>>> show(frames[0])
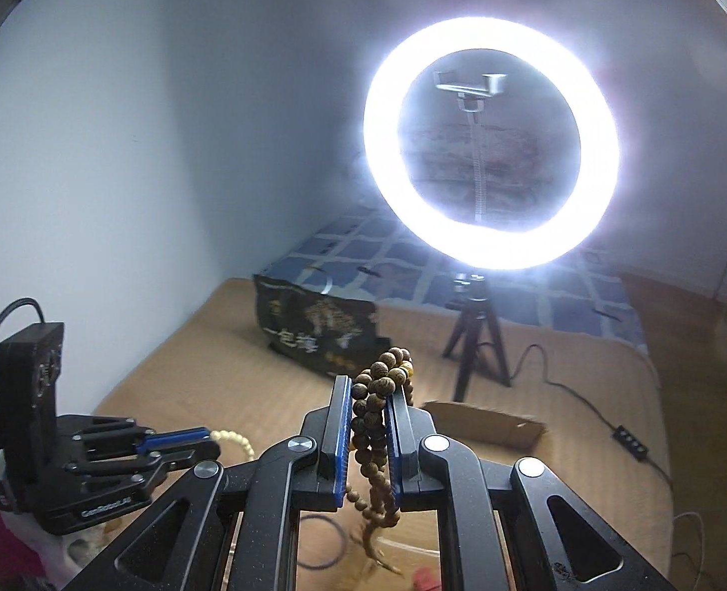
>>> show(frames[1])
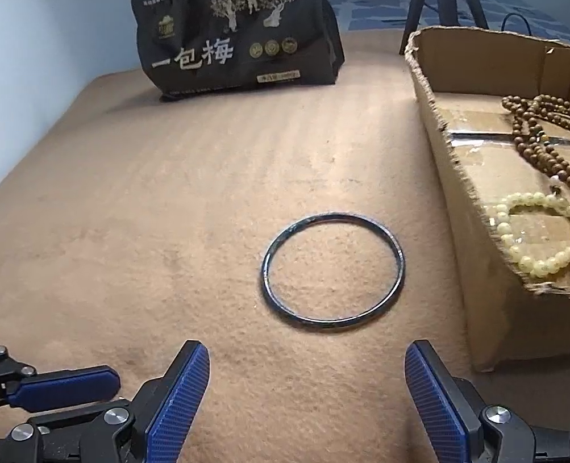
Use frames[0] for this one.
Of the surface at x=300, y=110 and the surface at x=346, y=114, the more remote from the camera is the surface at x=346, y=114.
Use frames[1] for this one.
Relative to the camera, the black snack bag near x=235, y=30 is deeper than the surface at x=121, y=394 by 18.5 cm.
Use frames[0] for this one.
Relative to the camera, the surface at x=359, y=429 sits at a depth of 10.4 cm.
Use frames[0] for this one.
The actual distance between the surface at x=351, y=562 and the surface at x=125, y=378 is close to 54.1 cm.
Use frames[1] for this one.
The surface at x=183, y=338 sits 16.1 cm from the camera.
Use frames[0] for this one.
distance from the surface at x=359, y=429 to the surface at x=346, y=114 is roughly 124.6 cm
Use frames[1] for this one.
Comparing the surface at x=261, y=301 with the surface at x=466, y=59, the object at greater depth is the surface at x=466, y=59.
